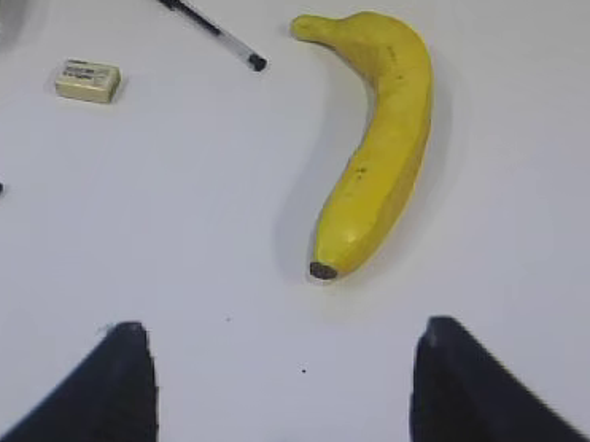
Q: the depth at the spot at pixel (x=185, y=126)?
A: 17.6 inches
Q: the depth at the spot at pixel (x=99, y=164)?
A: 16.9 inches
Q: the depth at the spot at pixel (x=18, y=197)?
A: 16.3 inches
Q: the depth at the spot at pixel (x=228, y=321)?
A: 14.7 inches
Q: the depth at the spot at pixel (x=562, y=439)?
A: 3.3 inches
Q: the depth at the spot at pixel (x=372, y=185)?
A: 14.9 inches
